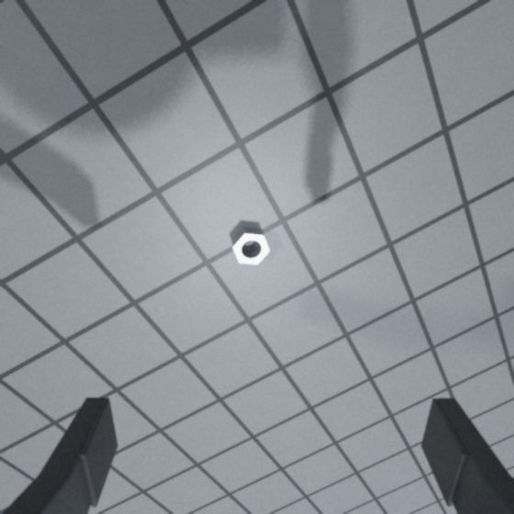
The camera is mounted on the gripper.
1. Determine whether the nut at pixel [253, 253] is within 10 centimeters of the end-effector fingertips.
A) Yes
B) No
A) Yes
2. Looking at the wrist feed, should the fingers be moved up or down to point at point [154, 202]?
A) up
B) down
A) up
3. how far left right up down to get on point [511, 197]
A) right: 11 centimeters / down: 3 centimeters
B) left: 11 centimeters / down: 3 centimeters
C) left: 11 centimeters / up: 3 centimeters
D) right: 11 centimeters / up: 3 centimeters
D) right: 11 centimeters / up: 3 centimeters
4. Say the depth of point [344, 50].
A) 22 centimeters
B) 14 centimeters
B) 14 centimeters
